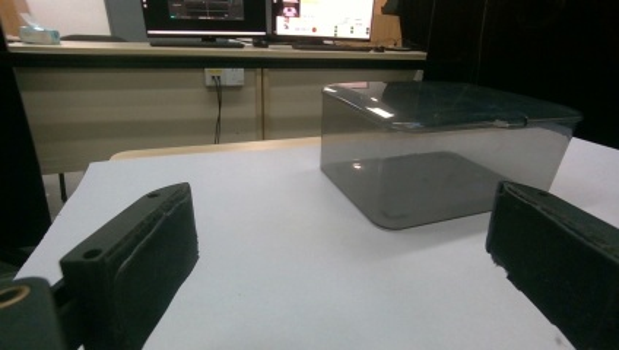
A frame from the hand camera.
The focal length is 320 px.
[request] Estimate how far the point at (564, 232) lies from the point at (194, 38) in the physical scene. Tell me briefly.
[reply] Around 1839 mm, point to point.
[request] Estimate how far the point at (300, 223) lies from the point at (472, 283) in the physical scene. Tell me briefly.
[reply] Around 147 mm, point to point.
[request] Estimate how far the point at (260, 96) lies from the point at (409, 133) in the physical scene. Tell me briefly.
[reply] Around 1356 mm, point to point.
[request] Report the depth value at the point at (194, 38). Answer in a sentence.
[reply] I'd estimate 1631 mm.
